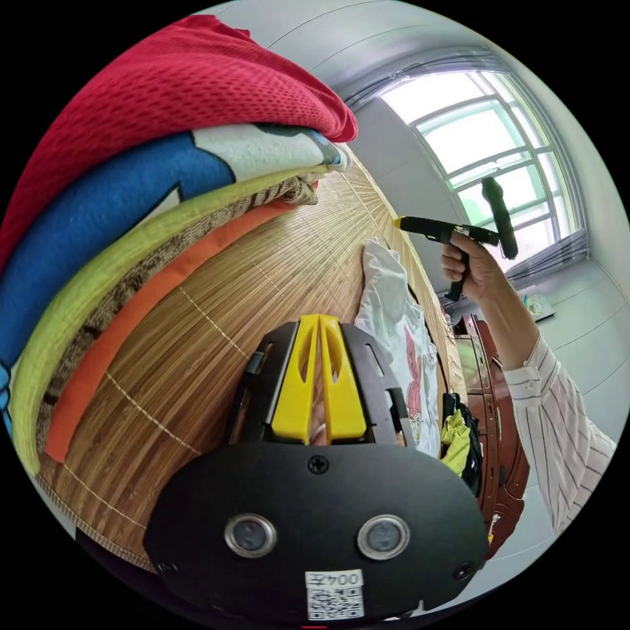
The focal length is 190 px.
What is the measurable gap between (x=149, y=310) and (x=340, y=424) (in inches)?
5.29

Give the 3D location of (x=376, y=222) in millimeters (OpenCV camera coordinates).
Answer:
(242, -395, 666)

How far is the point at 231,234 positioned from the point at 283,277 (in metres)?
0.076

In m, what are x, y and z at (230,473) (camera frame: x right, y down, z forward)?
(-0.026, 0.046, 0.041)

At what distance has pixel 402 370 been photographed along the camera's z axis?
16.21 inches

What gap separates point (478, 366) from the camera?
144.0 cm

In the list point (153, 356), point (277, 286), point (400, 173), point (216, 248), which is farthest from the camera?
point (400, 173)

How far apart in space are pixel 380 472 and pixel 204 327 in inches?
5.63

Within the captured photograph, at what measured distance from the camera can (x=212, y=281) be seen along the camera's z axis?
0.145 meters

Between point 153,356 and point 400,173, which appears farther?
point 400,173

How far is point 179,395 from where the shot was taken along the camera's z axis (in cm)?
9.9

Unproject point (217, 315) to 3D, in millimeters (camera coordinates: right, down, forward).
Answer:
(-82, -4, 140)

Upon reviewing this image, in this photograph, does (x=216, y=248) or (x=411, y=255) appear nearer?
(x=216, y=248)

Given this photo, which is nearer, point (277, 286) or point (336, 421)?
point (336, 421)

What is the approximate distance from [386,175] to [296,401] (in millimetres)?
2626

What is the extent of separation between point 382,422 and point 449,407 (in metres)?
1.090

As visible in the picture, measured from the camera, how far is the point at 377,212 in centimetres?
78.3

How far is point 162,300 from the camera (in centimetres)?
10.8

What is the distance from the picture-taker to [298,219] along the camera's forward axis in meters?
0.277

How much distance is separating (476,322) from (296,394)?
9.419 feet

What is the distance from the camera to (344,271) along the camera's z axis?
1.086 ft

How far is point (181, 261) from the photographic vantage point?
114 mm

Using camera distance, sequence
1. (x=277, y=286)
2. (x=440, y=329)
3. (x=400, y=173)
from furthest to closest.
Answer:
(x=400, y=173) → (x=440, y=329) → (x=277, y=286)
